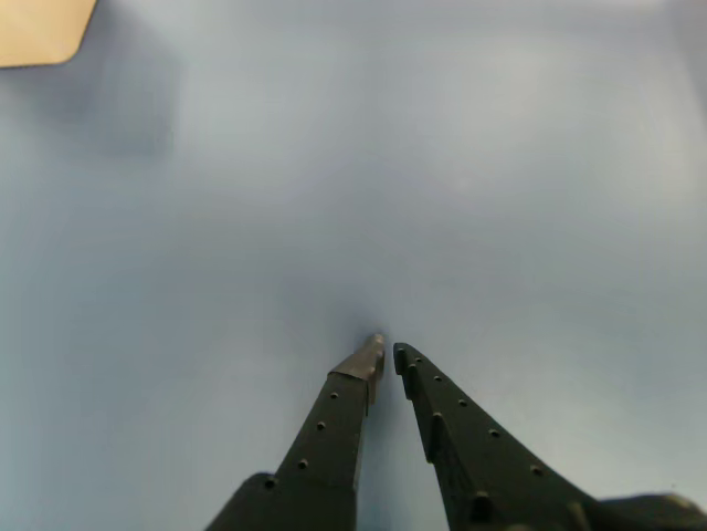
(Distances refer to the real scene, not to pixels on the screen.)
Straight-line distance, the spot at pixel (333, 147) to the spot at pixel (178, 238): 3.8 in.
In camera coordinates, the spot at pixel (375, 118) has a depth of 5.9 in.
The spot at pixel (578, 290) appears at a camera distance of 5.1 in.
